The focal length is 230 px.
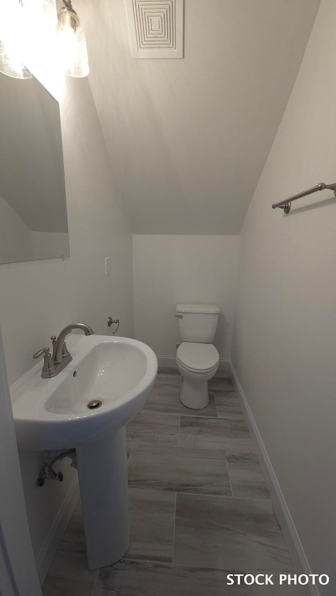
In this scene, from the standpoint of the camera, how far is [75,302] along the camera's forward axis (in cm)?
112

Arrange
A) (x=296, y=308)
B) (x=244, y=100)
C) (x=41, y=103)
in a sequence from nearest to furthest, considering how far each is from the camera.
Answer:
1. (x=41, y=103)
2. (x=296, y=308)
3. (x=244, y=100)

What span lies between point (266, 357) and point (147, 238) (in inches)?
56.6

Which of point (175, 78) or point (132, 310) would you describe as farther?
point (132, 310)

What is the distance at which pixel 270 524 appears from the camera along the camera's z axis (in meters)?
1.11

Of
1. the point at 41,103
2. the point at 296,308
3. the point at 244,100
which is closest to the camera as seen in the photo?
the point at 41,103

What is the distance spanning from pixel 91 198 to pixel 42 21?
62cm

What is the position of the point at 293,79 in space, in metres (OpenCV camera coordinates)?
(0.61, -1.07, 1.12)

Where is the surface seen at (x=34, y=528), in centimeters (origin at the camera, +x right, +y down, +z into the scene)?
(-50, 87, 87)

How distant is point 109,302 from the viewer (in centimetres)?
160

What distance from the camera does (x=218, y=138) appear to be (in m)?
1.40

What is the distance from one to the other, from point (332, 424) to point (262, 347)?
68 centimetres

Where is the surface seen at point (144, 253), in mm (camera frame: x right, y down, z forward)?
(-222, -420, 2195)

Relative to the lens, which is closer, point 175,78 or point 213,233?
point 175,78

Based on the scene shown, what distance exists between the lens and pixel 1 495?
48 cm

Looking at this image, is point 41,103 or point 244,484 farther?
point 244,484

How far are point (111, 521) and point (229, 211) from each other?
200cm

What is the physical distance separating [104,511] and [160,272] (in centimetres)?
172

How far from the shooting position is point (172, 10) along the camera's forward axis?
38.0 inches

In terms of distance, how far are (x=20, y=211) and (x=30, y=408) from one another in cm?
61

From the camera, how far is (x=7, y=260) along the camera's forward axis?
700 mm

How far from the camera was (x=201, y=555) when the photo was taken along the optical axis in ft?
3.26

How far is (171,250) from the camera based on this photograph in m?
2.16
